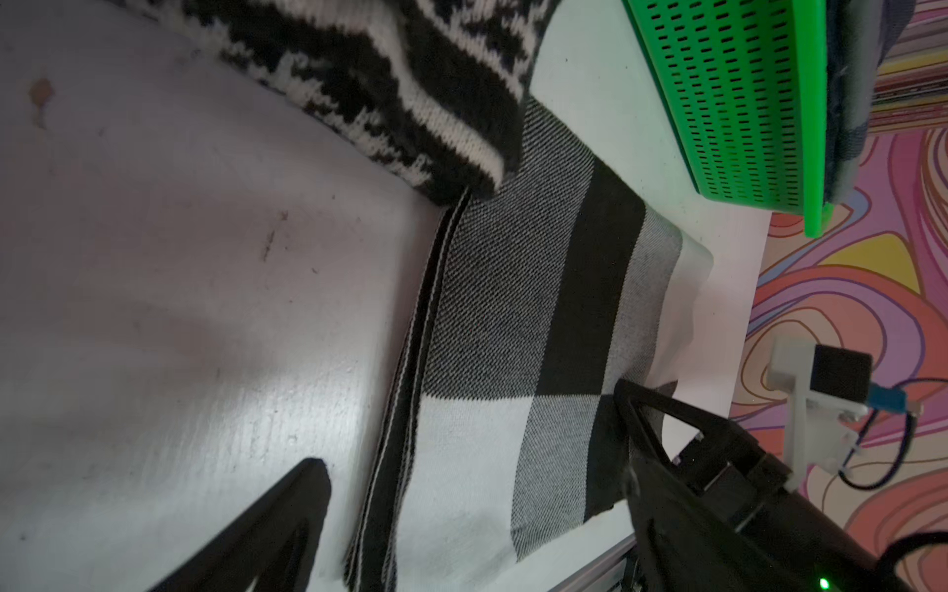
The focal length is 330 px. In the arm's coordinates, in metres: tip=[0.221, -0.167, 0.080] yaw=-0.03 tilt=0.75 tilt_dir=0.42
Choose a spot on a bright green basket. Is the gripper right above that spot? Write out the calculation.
Bright green basket: at (735, 54)
Going straight down, the gripper lands at: (374, 392)
Gap right in the picture ~ 0.213 m
Gap up in the picture ~ 0.166 m
Picture right, in the arm's axes = (cos(yaw), sin(yaw)) = (cos(-0.03), sin(-0.03)) = (1.000, -0.030)
Picture up, in the arm's axes = (-sin(yaw), cos(yaw)) = (0.030, 1.000)
Move = gap right * picture right + gap up * picture up = 0.213 * (1.000, -0.030) + 0.166 * (0.030, 1.000) = (0.218, 0.160) m
Goal = tip + move = (0.221, -0.167) + (0.218, 0.160) = (0.439, -0.007) m
Distance to move = sqrt(0.218**2 + 0.160**2) = 0.270 m
Lined up (within 0.02 m)? 0.270 >= 0.02, so no
